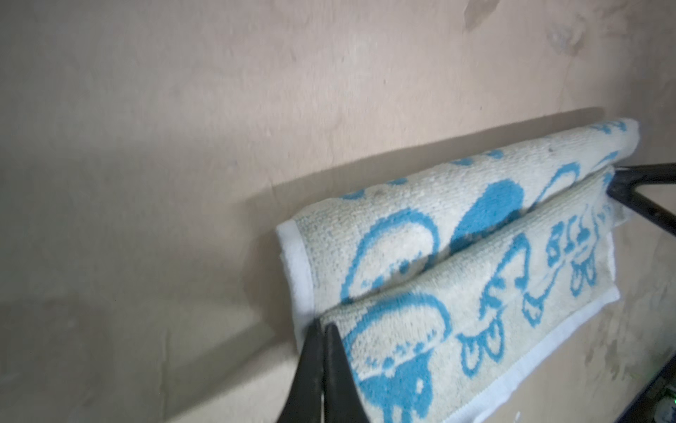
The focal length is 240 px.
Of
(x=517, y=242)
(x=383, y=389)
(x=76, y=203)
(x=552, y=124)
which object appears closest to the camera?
(x=76, y=203)

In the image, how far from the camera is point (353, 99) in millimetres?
104

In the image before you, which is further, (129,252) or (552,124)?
(552,124)

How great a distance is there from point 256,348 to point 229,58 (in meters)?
0.106

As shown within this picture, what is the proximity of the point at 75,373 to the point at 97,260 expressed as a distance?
0.116 feet

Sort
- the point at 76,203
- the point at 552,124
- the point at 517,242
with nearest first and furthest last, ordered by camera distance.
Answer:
the point at 76,203 → the point at 517,242 → the point at 552,124

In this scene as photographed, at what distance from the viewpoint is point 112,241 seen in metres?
0.077

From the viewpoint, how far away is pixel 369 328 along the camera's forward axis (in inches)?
3.38

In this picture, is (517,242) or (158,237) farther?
(517,242)

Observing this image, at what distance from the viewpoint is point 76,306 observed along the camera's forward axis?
0.247 feet

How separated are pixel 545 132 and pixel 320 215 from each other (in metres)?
0.171

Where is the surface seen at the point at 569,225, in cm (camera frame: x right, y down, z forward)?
(13.8, 1.1, 13.3)

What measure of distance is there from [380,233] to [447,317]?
0.048 m

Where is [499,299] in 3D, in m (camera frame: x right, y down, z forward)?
(0.087, 0.044, 0.118)

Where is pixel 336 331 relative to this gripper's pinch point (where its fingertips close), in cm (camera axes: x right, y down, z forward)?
(0.4, -1.1, -1.4)

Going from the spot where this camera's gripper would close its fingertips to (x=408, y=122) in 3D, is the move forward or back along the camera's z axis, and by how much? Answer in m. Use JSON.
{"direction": "forward", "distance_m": 0.022}

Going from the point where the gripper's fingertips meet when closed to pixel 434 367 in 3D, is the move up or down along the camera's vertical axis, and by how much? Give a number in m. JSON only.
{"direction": "down", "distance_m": 0.019}

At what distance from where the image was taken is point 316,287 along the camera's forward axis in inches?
3.28

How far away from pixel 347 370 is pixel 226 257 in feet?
0.185

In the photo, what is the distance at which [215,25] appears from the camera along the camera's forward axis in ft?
0.271

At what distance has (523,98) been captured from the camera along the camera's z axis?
146 mm

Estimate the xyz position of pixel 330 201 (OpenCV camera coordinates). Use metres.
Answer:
(0.002, -0.001, 0.096)

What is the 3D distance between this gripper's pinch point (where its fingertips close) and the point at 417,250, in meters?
0.052

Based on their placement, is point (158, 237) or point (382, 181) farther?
point (382, 181)

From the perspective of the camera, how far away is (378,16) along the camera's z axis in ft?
0.345

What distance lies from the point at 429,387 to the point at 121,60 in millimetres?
168

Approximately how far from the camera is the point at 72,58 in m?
0.070
